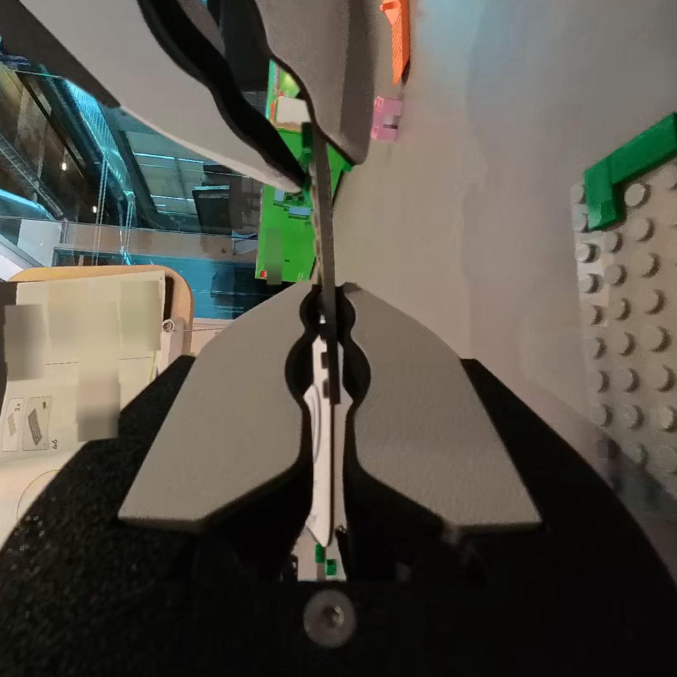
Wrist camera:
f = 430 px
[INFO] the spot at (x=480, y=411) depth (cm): 8
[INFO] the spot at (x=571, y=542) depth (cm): 6
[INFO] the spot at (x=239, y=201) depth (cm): 393
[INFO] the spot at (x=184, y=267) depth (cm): 396
